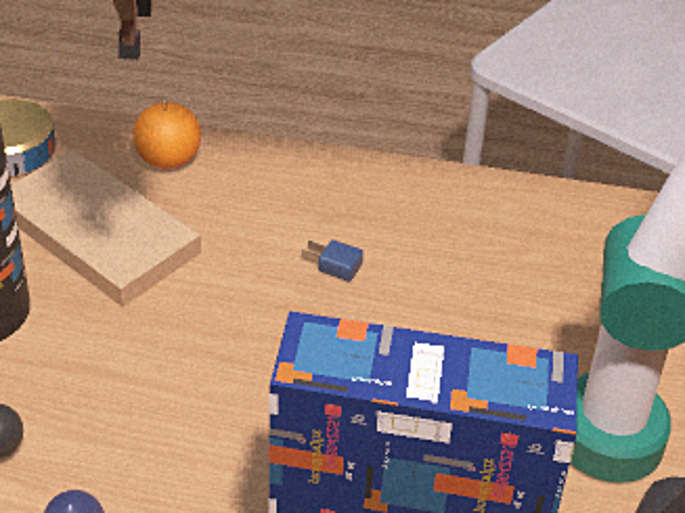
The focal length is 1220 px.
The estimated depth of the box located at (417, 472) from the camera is 28.0 in.
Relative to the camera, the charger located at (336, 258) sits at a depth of 40.7 in.
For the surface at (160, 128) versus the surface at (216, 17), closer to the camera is the surface at (160, 128).
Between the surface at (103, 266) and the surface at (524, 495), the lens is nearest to the surface at (524, 495).
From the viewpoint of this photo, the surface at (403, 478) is 28.3 in away.
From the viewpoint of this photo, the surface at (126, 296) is 39.4 in away.
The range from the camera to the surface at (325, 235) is 42.5 in.
